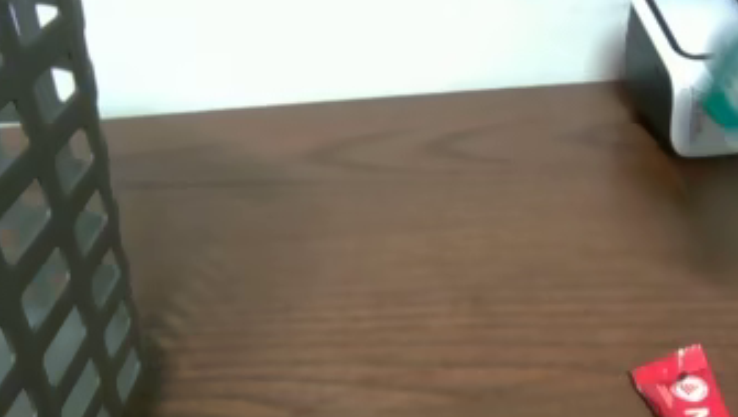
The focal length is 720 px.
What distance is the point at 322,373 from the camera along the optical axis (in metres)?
0.339

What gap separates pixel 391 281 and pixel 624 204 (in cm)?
16.3

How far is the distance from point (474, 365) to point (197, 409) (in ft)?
0.429

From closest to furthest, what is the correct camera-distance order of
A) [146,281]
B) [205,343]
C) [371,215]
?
[205,343] → [146,281] → [371,215]

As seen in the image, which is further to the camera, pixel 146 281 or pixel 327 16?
pixel 327 16

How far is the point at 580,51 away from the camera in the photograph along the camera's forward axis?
1.947ft

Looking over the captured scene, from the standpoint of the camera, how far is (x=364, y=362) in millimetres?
343

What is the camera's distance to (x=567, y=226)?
429 millimetres

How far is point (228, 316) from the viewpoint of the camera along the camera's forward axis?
380 millimetres

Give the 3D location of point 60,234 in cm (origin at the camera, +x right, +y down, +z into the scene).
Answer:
(-9.4, 0.9, 22.3)

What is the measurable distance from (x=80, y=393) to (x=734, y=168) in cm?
42.5

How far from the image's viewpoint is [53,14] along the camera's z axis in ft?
0.783

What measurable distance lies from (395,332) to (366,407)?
5.1 centimetres

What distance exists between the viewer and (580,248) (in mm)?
411

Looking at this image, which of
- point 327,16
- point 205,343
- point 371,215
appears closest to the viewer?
point 205,343

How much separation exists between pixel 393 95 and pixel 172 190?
0.207 meters

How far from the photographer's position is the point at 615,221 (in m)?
0.430

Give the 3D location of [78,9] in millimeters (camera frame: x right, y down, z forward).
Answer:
(-91, -61, 235)

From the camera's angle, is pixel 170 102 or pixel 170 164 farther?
pixel 170 102

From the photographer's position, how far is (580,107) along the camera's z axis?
1.867ft

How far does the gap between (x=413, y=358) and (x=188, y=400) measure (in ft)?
0.352

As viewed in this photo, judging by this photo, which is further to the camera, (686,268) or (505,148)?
(505,148)

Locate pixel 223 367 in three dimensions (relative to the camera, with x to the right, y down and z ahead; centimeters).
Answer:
(-7.0, 7.8, 34.8)
